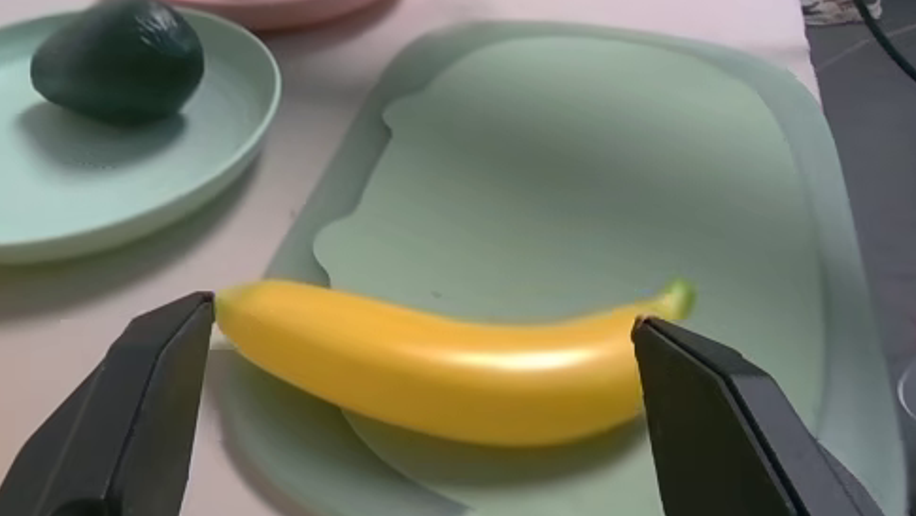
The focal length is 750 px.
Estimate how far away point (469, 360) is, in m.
0.205
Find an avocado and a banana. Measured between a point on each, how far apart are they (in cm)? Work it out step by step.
Avocado: at (125, 63), depth ≈ 32.7 cm
Banana: at (495, 384), depth ≈ 20.3 cm
Difference in the image plane ≈ 18.8 cm
Depth difference = 32.7 - 20.3 = 12.4 cm
Distance = √(difference in the image plane² + depth difference²) = √(18.8² + 12.4²) = 22.5 cm
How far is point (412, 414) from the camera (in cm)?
21.0
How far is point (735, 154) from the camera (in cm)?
31.6
